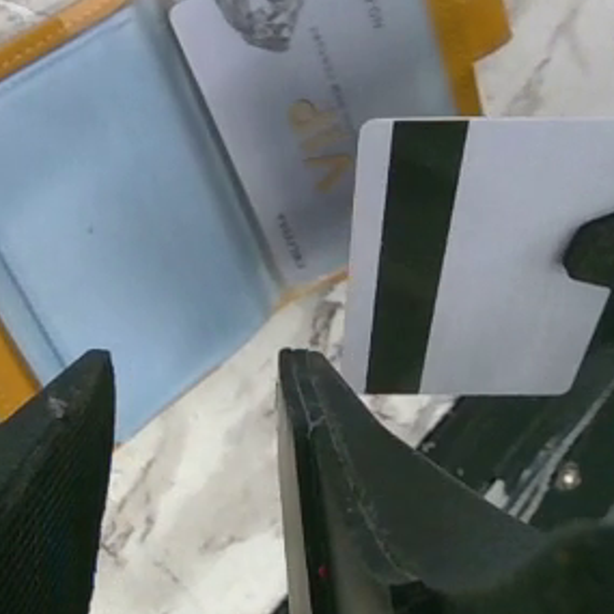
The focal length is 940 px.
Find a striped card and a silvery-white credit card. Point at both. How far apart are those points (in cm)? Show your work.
Striped card: pixel (477, 188), depth ≈ 17.0 cm
Silvery-white credit card: pixel (304, 35), depth ≈ 23.2 cm
Difference in the image plane ≈ 5.0 cm
Depth difference = 23.2 - 17.0 = 6.2 cm
Distance = √(difference in the image plane² + depth difference²) = √(5.0² + 6.2²) = 8.0 cm
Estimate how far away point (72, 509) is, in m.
0.108
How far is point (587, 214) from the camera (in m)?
0.175
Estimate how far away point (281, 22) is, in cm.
22.8
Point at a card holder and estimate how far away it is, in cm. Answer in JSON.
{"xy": [102, 186], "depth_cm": 21.7}
